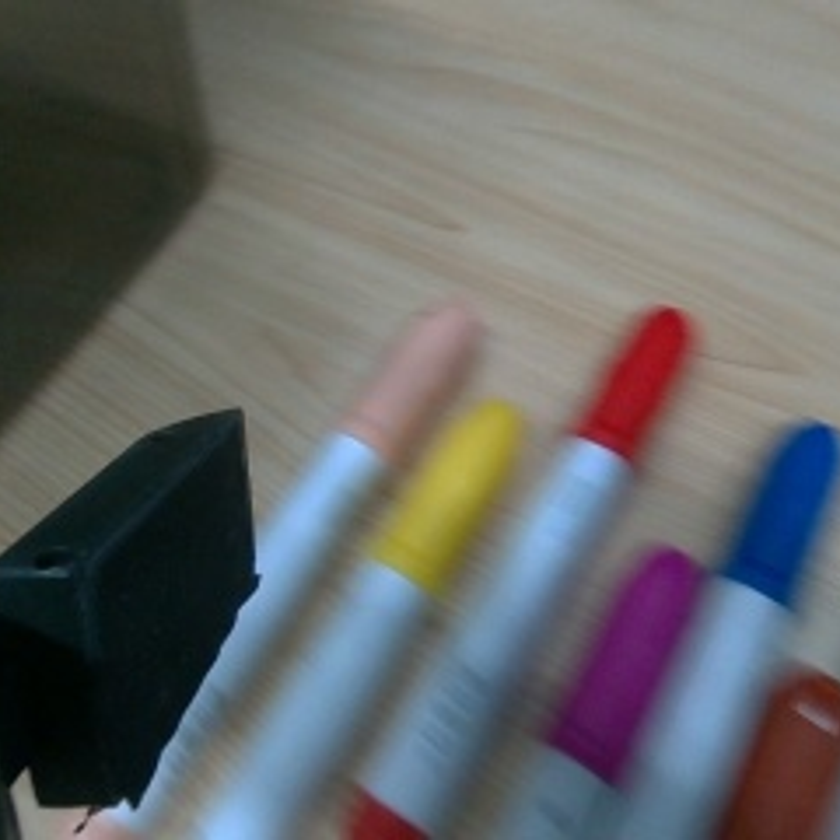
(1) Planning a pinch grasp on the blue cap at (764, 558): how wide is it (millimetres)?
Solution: 13 millimetres
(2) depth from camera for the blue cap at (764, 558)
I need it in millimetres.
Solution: 153 millimetres
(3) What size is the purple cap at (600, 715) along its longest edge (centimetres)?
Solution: 5 centimetres
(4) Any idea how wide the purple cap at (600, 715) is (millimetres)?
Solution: 14 millimetres
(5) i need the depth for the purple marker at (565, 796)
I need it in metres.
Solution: 0.13 metres
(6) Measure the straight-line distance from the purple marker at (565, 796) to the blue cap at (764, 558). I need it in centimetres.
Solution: 6 centimetres
